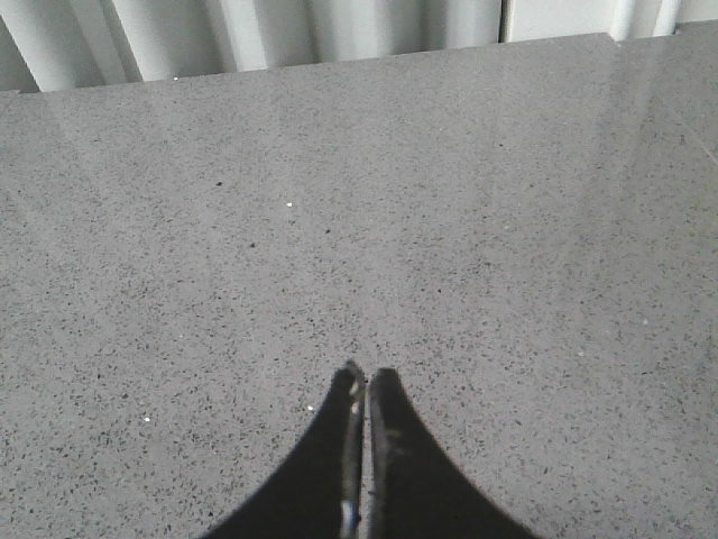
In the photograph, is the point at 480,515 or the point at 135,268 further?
the point at 135,268

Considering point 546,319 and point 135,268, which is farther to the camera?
point 135,268

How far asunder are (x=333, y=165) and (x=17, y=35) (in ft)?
1.34

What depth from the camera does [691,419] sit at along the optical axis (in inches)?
11.82

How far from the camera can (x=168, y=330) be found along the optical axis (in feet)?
1.23

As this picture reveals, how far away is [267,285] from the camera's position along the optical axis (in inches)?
15.59

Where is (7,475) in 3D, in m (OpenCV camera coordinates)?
(-0.200, 0.122, 0.311)

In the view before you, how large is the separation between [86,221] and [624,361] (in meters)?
0.42

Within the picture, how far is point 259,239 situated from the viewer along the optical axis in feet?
1.42

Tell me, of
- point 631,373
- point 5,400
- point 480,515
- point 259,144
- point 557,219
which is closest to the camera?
point 480,515

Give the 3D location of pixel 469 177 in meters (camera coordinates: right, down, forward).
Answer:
(0.090, -0.067, 0.465)

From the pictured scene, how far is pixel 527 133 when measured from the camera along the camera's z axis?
504mm

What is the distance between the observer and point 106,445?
0.32 meters

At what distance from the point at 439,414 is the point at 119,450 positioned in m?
0.18

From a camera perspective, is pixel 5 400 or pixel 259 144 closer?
pixel 5 400

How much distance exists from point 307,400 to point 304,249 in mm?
130

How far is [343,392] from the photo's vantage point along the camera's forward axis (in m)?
0.10

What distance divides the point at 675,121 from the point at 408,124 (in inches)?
9.39

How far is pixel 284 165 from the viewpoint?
50.1 cm

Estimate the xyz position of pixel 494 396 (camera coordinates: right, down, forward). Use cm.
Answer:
(7.6, 8.1, 31.9)

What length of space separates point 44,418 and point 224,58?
1.501ft

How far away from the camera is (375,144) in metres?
0.51

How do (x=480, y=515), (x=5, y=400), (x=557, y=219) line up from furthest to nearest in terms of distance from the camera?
(x=557, y=219)
(x=5, y=400)
(x=480, y=515)
